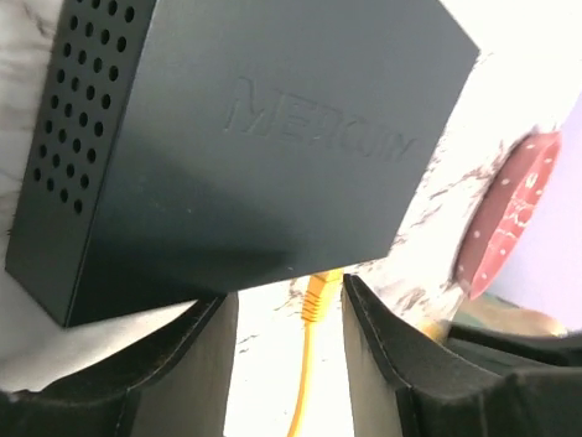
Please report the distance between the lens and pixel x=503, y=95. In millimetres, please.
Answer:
Somewhere near 344 mm.
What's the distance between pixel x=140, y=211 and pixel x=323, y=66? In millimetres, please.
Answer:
Roughly 58 mm in a straight line.
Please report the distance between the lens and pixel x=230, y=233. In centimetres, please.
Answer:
12.3 cm from the camera.
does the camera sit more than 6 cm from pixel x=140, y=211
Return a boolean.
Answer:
True
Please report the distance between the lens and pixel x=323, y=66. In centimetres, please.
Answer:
About 12.2 cm.
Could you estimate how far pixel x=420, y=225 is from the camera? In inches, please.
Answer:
Close to 13.0 in.
